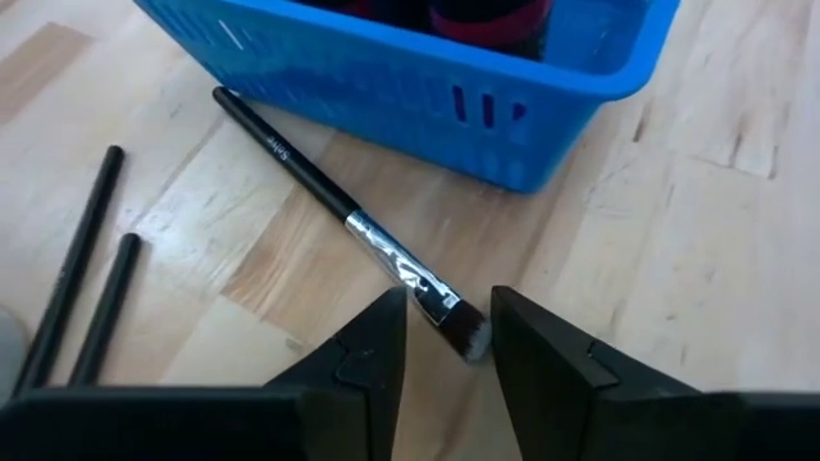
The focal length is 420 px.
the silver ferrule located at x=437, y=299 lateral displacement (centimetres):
0.4 left
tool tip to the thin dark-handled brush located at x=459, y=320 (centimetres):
1.4
